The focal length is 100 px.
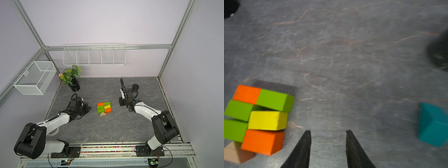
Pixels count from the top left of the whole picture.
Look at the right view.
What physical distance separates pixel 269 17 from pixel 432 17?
1.384 feet

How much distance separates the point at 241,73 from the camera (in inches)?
9.41

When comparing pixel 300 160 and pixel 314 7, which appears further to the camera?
pixel 314 7

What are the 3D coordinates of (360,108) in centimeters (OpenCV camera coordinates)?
(4.4, 4.2, 19.2)

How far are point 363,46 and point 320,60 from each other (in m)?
0.100

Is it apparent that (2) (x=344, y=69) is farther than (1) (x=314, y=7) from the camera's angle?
No

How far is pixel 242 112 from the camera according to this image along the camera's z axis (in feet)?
0.586

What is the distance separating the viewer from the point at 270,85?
0.726 feet

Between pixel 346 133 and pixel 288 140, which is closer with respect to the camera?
pixel 346 133

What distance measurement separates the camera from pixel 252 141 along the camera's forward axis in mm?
162

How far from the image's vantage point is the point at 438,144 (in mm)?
165

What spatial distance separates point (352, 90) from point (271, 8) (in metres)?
0.351

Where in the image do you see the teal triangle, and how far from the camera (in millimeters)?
[435,125], 156 millimeters

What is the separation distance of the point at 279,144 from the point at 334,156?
0.100 m

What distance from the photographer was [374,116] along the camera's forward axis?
0.187m

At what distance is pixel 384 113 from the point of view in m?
0.187

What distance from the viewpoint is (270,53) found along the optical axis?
0.246m

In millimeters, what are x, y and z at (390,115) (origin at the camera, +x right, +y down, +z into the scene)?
(94, 51, 185)
